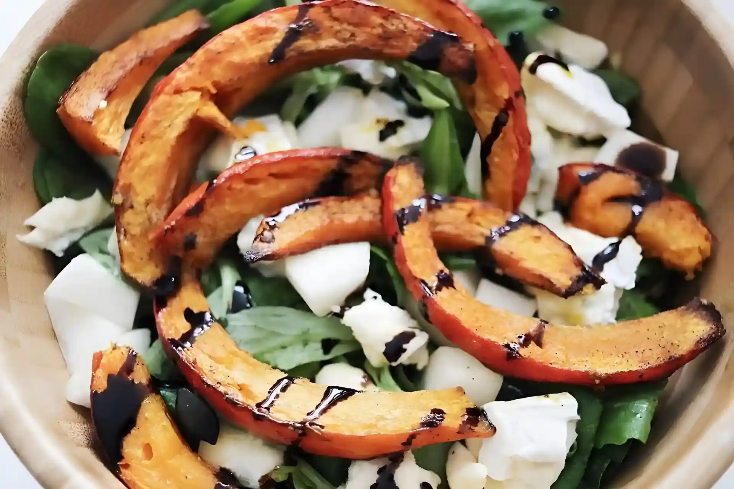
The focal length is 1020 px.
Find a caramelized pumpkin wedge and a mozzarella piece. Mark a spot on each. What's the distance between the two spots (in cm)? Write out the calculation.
Caramelized pumpkin wedge: pixel (448, 235), depth ≈ 25.1 cm
Mozzarella piece: pixel (572, 99), depth ≈ 26.5 cm
Difference across the image ≈ 4.9 cm
Depth difference = 26.5 − 25.1 = 1.4 cm
Straight-line distance = √(difference across the image² + depth difference²) = √(4.9² + 1.4²) = 5.1 cm
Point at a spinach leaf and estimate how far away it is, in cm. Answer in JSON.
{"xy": [289, 336], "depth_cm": 24.5}
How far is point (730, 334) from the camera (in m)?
0.245
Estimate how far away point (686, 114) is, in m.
0.266
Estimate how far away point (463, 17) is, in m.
0.253
